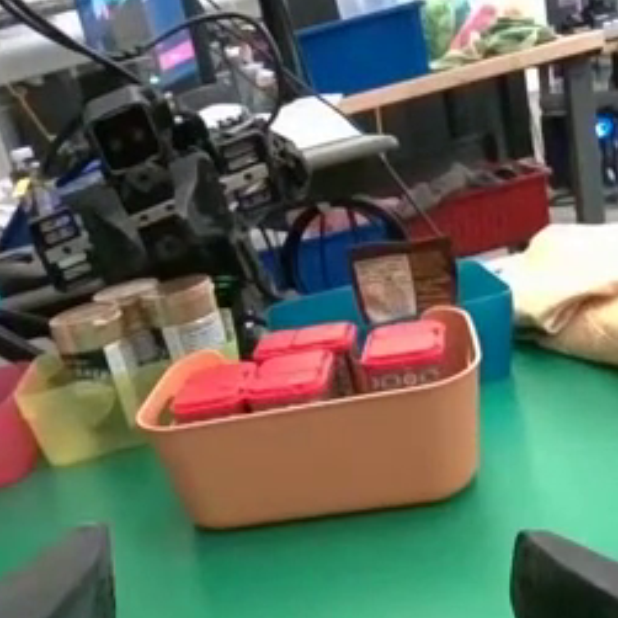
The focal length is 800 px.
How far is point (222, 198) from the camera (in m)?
0.58
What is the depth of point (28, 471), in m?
0.67
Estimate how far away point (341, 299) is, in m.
0.69
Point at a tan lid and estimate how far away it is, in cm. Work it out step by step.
Location: (89, 328)
Endpoints: (55, 336), (121, 320)
Span in pixels = √((121 − 55)² + (336 − 320)²) = 68 px
Actual span ≈ 5.4 cm
Distance from the camera = focal length × actual span ÷ span in pixels = 800 × 5.4 ÷ 68 = 63.5 cm
